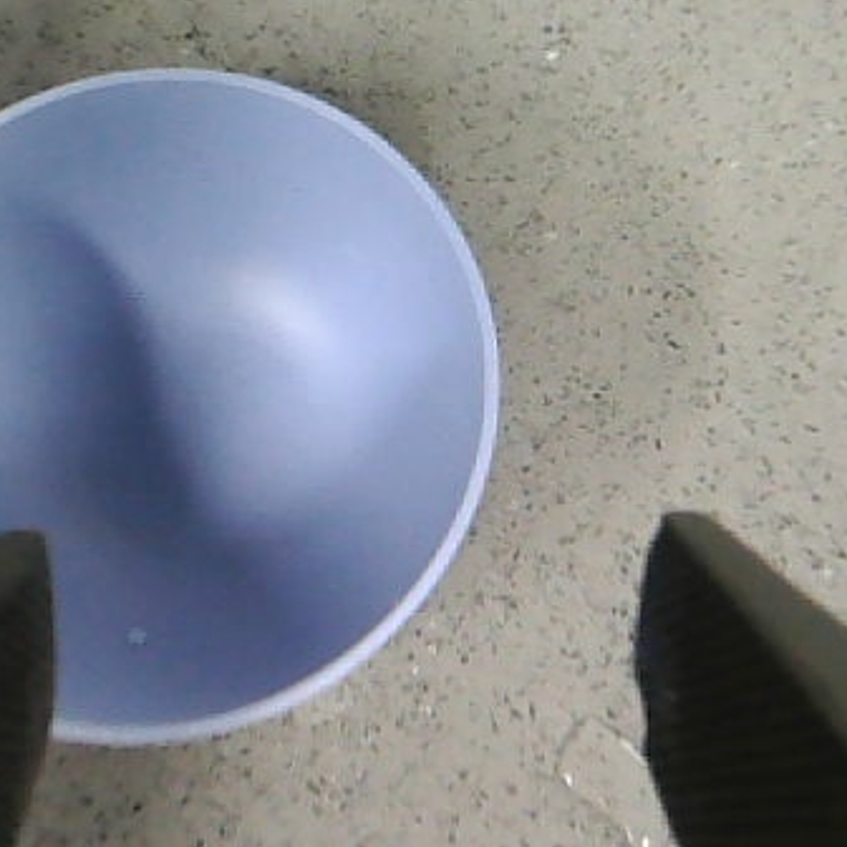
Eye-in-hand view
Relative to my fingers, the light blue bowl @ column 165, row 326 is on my left.
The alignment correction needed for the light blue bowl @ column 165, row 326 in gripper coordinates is 5.0 centimetres left and 6.0 centimetres down.
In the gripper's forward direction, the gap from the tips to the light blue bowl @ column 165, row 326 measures 21.1 centimetres.
